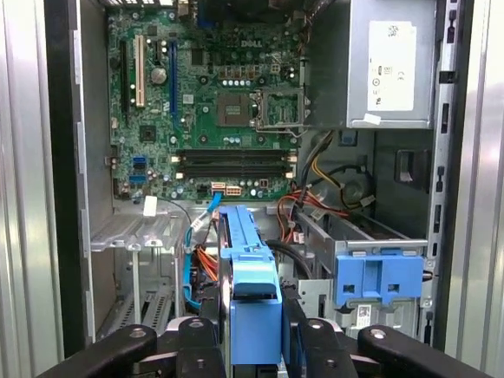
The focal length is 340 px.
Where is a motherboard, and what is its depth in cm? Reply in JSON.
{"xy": [207, 100], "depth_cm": 44.0}
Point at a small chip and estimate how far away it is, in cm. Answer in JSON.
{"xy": [196, 52], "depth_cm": 43.1}
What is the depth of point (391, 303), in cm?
32.6
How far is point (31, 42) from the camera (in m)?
0.441
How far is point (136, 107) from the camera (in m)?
0.437
